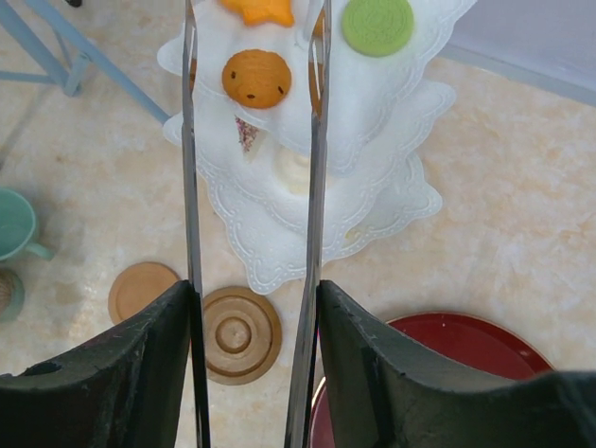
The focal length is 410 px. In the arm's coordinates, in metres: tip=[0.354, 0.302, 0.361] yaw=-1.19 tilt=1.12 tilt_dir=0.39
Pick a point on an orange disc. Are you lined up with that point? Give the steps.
Orange disc: at (141, 283)
Where the gripper would land, going straight down: (266, 320)
Error right in the image ≈ -0.148 m
Error up in the image ≈ 0.042 m
Image right, in the arm's axes = (cos(yaw), sin(yaw)) = (cos(-1.19), sin(-1.19)) = (0.372, -0.928)
Image up, in the arm's axes = (-sin(yaw), cos(yaw)) = (0.928, 0.372)
Move = error right * image right + error up * image up = -0.148 * (0.372, -0.928) + 0.042 * (0.928, 0.372) = (-0.016, 0.153) m
New position = tip + move = (0.354, 0.302) + (-0.016, 0.153) = (0.338, 0.455) m
Distance to move = sqrt((-0.016)^2 + 0.153^2) = 0.154 m
Lined up (within 0.02 m)? 0.154 >= 0.02, so no
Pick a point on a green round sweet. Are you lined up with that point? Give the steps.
Green round sweet: at (376, 19)
Where the gripper would land, going straight down: (266, 320)
Error right in the image ≈ 0.071 m
Error up in the image ≈ 0.172 m
Image right, in the arm's axes = (cos(yaw), sin(yaw)) = (cos(-1.19), sin(-1.19)) = (0.372, -0.928)
Image up, in the arm's axes = (-sin(yaw), cos(yaw)) = (0.928, 0.372)
Move = error right * image right + error up * image up = 0.071 * (0.372, -0.928) + 0.172 * (0.928, 0.372) = (0.186, -0.002) m
New position = tip + move = (0.354, 0.302) + (0.186, -0.002) = (0.540, 0.300) m
Distance to move = sqrt(0.186^2 + (-0.002)^2) = 0.186 m
Lined up (within 0.02 m)? 0.186 >= 0.02, so no
